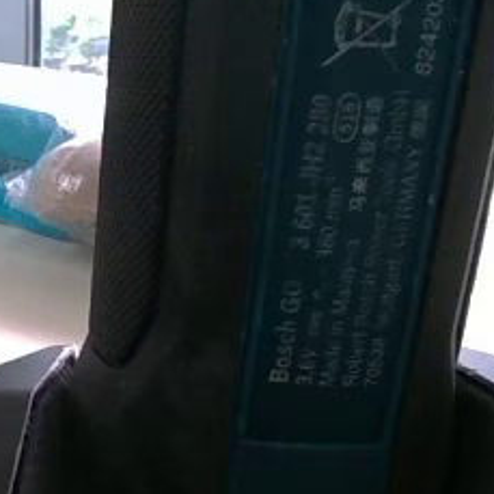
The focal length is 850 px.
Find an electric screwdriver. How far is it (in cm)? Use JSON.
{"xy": [290, 223], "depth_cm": 6.6}
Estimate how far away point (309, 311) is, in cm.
6.9
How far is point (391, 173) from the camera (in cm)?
6.5
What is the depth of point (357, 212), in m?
0.066
